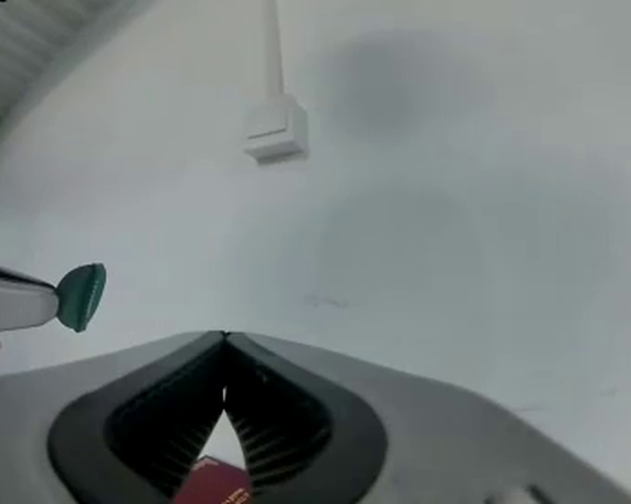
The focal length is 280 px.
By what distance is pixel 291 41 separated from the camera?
431 mm

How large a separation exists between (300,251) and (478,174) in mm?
249

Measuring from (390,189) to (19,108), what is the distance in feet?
8.632

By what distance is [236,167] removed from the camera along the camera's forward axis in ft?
1.440

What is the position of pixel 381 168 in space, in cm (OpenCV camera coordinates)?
(9.2, -10.8, 37.0)

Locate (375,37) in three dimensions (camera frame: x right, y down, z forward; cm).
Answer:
(12.1, -34.1, 38.3)

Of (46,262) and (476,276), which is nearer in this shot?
(476,276)

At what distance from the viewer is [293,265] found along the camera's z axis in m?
0.395

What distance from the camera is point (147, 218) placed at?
19.46 inches

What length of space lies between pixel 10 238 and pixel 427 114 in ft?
5.255

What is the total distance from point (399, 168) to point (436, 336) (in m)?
0.210

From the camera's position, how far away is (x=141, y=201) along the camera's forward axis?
50.4 cm

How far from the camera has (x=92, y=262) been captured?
1.811 ft

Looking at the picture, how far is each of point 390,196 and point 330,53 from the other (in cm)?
27.1

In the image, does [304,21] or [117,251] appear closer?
[304,21]

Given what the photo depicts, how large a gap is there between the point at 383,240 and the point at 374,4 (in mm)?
415

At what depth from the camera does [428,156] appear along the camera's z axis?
1.155ft

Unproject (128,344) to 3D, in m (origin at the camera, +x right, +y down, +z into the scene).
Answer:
(-0.357, 0.204, 0.470)

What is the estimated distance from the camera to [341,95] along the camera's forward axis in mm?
394

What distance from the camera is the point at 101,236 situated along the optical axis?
537mm

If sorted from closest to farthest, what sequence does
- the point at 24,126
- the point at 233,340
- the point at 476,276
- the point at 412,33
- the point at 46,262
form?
the point at 233,340, the point at 476,276, the point at 412,33, the point at 46,262, the point at 24,126

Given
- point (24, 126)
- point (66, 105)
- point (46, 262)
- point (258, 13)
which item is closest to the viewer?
point (258, 13)

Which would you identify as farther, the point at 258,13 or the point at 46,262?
the point at 46,262
